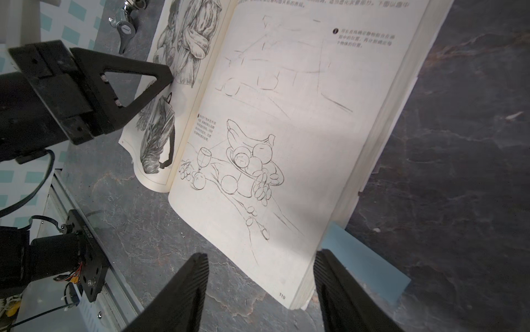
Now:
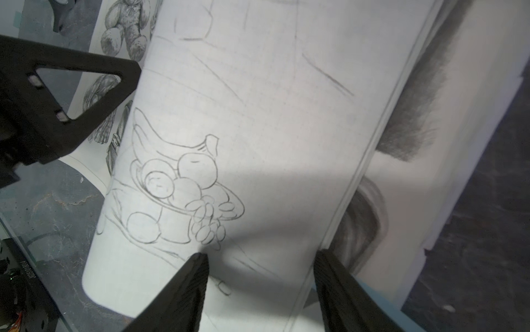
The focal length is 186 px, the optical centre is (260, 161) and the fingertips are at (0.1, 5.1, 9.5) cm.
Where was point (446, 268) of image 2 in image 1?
[375, 203]
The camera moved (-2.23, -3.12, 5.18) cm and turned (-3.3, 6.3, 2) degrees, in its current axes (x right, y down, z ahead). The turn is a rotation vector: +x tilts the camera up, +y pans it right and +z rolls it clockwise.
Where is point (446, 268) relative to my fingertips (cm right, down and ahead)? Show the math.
Match in image 1: (375, 203)
Lens distortion: small
With the camera's turn undone = (375, 203) rotated by (3.3, -6.3, -2) degrees = (349, 186)
Shift in x = 349 - 446 = -97 px
Pixels from centre = 349 - 260 = 89 px
Depth = (focal length · move right - pixels from centre · move ahead) / shift = (186 · (-2.23) - 89 · 5.18) / (-97) = (-414.78 - 461.02) / (-97) = -875.8 / (-97) = 9.0 cm
Right of the camera ≈ 9.0 cm
Down from the camera ≈ 4.9 cm
From the fingertips = (right, down, depth) - fingertips = (9.0, 4.9, 9.0) - (0.1, 5.1, 9.5) = (8.9, -0.2, -0.5) cm
Between the fingers? no
